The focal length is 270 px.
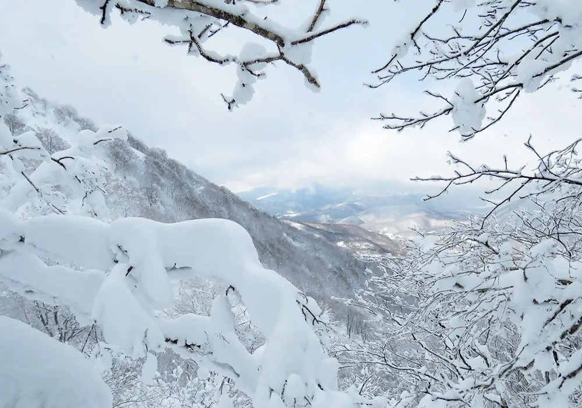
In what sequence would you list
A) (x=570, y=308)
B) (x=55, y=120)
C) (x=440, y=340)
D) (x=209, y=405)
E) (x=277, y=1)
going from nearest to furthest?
(x=277, y=1) → (x=570, y=308) → (x=440, y=340) → (x=209, y=405) → (x=55, y=120)

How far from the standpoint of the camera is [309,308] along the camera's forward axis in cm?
197

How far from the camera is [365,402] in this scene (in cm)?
286

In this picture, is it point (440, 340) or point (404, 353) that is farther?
point (404, 353)

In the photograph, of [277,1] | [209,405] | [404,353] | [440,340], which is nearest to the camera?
[277,1]

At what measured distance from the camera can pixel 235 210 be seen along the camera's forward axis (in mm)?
44375

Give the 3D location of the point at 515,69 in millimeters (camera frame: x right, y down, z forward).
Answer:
(1663, -998, 2010)

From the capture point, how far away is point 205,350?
1978 millimetres

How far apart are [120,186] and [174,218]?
23.3 feet

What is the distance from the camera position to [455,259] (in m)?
3.38

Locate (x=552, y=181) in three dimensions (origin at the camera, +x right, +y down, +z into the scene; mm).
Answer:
(1993, -171, 2066)

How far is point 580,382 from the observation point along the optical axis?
85.6 inches

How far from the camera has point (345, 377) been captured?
1482 centimetres

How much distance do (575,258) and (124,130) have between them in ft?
20.4

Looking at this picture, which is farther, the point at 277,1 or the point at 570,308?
the point at 570,308

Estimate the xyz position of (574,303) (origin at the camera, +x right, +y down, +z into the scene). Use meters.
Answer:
(2.20, 0.77, 2.11)

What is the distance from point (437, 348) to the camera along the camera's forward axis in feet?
20.3

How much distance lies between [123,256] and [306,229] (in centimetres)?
5312

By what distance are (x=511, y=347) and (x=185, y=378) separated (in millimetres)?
14887

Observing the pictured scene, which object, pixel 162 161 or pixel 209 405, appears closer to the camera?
pixel 209 405

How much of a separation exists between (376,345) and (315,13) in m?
6.85

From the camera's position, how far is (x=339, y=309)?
1054 inches

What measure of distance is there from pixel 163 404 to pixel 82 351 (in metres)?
3.45
